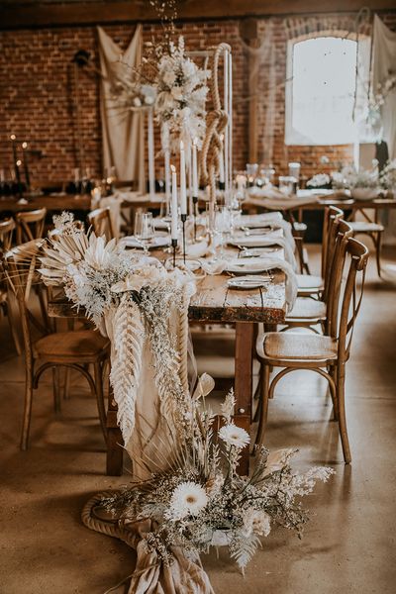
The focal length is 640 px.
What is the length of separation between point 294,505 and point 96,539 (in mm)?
732

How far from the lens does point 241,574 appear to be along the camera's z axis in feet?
6.66

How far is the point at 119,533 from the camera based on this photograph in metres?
2.22

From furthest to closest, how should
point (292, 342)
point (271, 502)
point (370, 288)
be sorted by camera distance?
point (370, 288) > point (292, 342) > point (271, 502)

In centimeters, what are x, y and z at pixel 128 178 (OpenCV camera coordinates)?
(-94, -159, 858)

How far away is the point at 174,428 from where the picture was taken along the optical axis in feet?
7.32

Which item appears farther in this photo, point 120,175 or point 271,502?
point 120,175

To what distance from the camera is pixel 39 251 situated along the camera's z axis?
303 cm

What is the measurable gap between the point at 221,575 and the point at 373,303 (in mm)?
3620

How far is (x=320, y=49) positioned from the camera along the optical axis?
8.21 metres

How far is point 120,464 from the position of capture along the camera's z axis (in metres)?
2.62

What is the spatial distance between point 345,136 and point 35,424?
6368 mm

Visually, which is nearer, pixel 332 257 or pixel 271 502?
pixel 271 502

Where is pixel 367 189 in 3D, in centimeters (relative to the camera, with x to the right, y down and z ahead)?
(154, -98, 578)

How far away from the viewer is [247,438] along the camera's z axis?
218 centimetres

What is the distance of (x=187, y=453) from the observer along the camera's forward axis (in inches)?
85.2

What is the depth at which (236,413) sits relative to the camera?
8.39 feet

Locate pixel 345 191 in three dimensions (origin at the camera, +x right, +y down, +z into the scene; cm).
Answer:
(139, -100, 602)

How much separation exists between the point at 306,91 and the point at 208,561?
23.9ft

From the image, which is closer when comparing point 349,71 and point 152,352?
point 152,352

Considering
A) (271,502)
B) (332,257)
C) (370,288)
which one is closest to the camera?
(271,502)

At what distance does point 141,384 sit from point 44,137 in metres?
7.26

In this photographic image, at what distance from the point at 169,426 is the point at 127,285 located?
0.52 m
